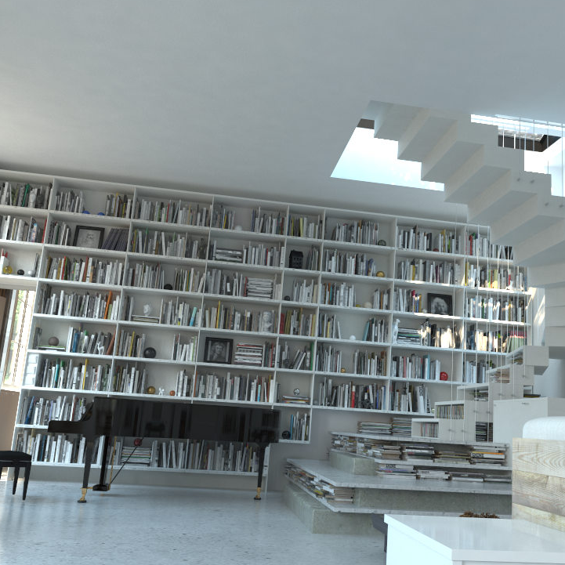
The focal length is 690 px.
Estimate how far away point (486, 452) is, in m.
5.744
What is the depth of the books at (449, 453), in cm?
570.5
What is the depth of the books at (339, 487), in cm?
499.7
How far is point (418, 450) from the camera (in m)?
5.636
